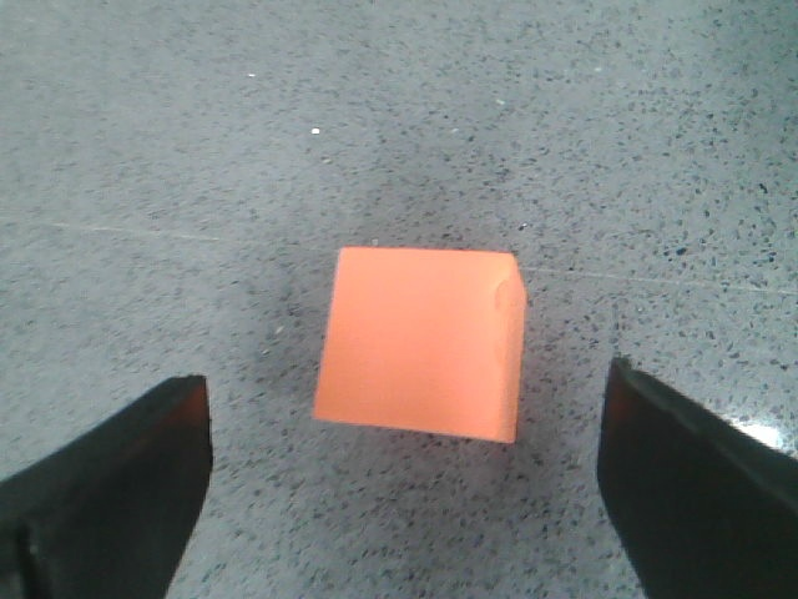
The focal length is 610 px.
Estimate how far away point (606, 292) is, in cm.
24.8
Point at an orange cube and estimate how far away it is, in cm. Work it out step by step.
Position in the image: (422, 356)
Endpoints: (414, 429), (436, 250)
Size in pixels = sqrt((436 - 414)^2 + (429 - 250)^2) = 180 px
True size ≈ 6.0 cm
Distance from the camera = focal length * true size / size in pixels = 610 * 6.0 / 180 = 20.3 cm
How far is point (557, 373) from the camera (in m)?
0.244
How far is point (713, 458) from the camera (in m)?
0.079
